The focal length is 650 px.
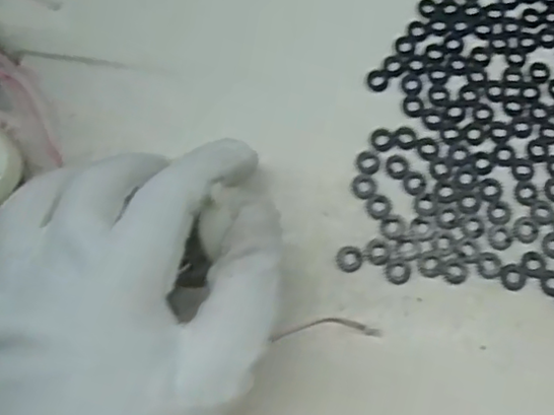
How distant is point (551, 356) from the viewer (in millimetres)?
242

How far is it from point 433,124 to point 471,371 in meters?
0.102

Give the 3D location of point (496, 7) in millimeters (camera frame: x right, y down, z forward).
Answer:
(101, -92, 283)

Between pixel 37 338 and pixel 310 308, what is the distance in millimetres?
94

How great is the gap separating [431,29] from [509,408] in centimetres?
16.3

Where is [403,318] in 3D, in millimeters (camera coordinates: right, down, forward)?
(49, 43, 252)

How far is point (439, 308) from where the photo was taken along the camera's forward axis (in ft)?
0.825

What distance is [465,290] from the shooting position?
252mm

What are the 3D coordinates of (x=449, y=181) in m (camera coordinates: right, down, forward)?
(0.072, -0.011, 0.264)

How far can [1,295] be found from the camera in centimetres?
23.2

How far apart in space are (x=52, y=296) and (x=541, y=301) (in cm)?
17.4

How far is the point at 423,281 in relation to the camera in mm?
256

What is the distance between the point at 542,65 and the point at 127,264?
0.190 meters

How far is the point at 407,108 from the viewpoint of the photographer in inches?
10.82

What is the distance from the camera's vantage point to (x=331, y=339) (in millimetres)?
250

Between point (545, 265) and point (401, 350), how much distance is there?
67 millimetres

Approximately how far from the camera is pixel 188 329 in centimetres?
21.9

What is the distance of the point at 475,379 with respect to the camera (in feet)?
0.798
